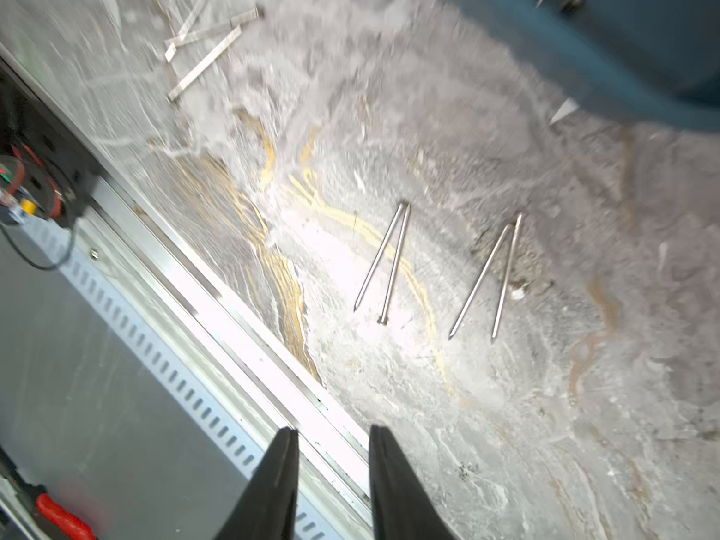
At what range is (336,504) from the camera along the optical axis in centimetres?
26.4

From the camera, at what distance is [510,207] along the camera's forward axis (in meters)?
0.177

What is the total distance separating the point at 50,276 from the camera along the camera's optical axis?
287mm

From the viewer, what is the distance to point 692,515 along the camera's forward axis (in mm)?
194

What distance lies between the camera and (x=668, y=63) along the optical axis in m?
0.148

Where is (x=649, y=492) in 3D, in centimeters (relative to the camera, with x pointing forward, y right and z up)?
(19.7, 17.2, -12.4)

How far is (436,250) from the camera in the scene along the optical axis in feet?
0.632

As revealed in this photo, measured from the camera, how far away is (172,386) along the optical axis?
0.281 metres

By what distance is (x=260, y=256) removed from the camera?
0.736 feet

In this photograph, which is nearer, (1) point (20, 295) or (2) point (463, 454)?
(2) point (463, 454)

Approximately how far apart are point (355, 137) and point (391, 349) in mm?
131

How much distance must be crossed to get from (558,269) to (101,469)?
49.4 centimetres

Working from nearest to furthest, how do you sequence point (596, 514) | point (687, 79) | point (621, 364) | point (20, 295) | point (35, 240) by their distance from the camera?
point (687, 79) → point (621, 364) → point (596, 514) → point (35, 240) → point (20, 295)

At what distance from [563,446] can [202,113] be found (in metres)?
0.312

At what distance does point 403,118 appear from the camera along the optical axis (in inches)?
7.04

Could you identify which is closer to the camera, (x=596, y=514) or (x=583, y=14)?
(x=583, y=14)

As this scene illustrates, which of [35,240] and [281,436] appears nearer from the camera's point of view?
[281,436]

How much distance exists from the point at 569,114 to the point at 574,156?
0.019m

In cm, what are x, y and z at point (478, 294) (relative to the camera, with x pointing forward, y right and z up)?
(19.3, 7.1, -1.4)

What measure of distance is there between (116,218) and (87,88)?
9.3 centimetres

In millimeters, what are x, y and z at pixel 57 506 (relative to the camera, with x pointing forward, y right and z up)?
(387, -402, -293)

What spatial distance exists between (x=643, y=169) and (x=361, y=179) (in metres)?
0.141

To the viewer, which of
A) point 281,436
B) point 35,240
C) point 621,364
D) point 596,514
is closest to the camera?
point 281,436
